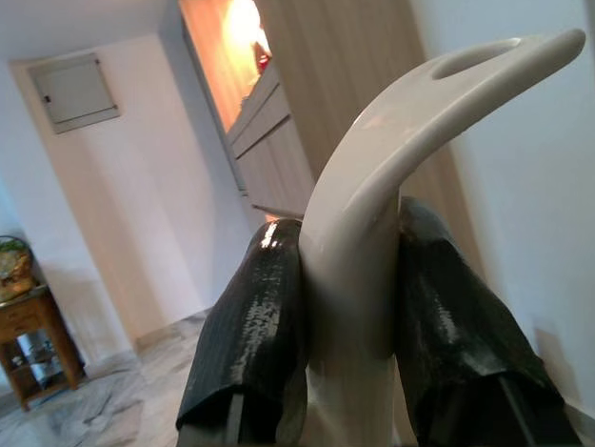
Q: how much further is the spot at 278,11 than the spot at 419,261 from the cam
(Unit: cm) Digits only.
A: 82.1
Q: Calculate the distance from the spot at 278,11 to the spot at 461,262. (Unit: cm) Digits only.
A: 96.3
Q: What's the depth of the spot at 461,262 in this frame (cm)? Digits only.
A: 6.8
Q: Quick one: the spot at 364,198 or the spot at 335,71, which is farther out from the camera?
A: spot at 335,71
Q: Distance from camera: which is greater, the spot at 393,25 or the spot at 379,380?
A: spot at 393,25
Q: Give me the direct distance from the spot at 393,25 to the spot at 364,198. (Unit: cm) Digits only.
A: 104.9
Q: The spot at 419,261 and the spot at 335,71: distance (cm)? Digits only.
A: 95.6
